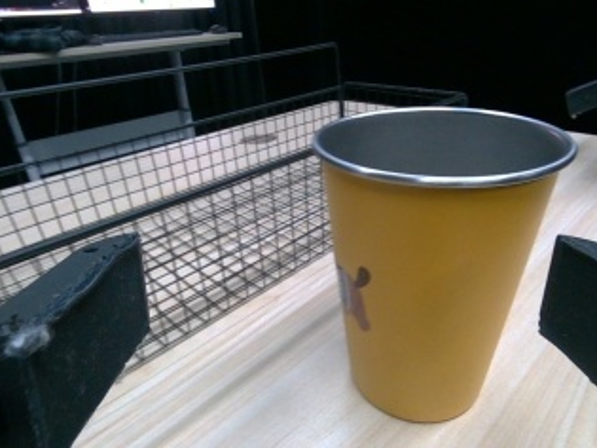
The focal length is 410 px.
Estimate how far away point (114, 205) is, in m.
0.396
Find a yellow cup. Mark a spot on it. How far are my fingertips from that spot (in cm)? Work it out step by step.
Where the fingertips would meet: pixel (342, 247), depth ≈ 11.4 cm
Yellow cup: pixel (440, 259), depth ≈ 12.0 cm
Ahead = object depth - fingertip depth = 12.0 - 11.4 = 0.6 cm
Right of the fingertips ≈ 2.9 cm
Down from the fingertips ≈ 0.4 cm
Distance = √(ahead² + right² + down²) = √(0.6² + 2.9² + 0.4²) = 3.0 cm
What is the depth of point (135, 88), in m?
2.093
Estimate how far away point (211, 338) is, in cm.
22.1
